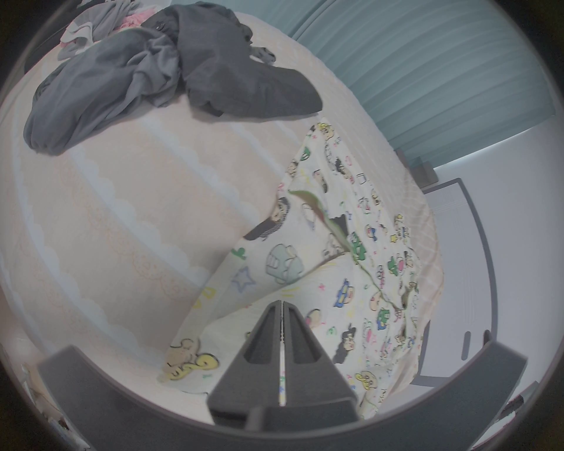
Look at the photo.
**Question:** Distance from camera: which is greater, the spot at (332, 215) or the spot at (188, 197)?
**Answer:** The spot at (332, 215).

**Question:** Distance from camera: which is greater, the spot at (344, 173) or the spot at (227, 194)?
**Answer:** The spot at (344, 173).

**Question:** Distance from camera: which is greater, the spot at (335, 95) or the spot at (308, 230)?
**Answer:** The spot at (335, 95).

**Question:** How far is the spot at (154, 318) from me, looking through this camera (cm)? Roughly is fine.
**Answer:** Roughly 8cm.

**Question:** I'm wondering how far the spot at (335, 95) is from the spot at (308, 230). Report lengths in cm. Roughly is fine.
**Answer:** Roughly 64cm.

